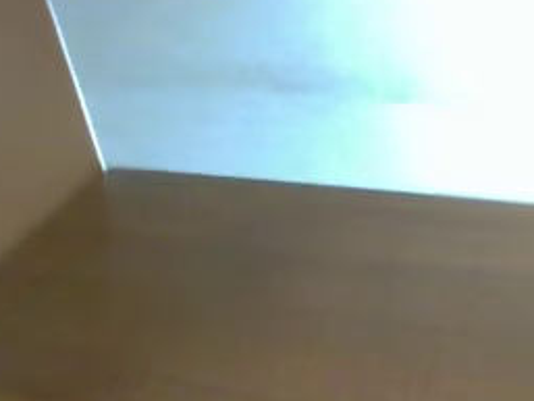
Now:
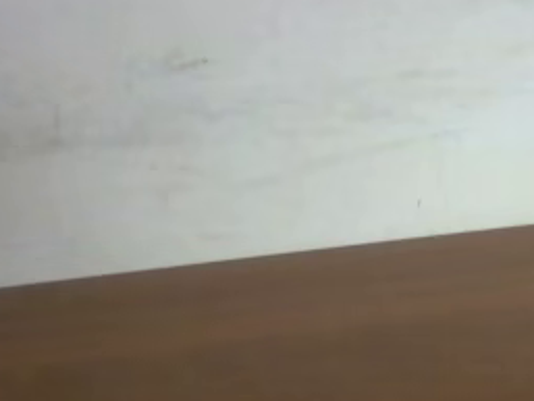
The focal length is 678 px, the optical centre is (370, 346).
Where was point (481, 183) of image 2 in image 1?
out of view
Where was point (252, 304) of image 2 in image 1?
[513, 240]
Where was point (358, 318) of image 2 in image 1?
out of view
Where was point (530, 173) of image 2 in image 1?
out of view
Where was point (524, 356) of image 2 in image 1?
out of view
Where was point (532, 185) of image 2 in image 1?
out of view
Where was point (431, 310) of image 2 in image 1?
out of view
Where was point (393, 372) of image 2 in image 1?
out of view
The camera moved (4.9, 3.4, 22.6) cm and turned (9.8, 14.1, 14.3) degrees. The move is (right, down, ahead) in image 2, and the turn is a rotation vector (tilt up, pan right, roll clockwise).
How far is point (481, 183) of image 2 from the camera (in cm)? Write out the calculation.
Match in image 1: out of view, so can't triangulate
Depth by eye ~ 61.2 cm
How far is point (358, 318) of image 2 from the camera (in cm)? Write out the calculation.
Match in image 1: out of view, so can't triangulate
Depth by eye ~ 50.9 cm
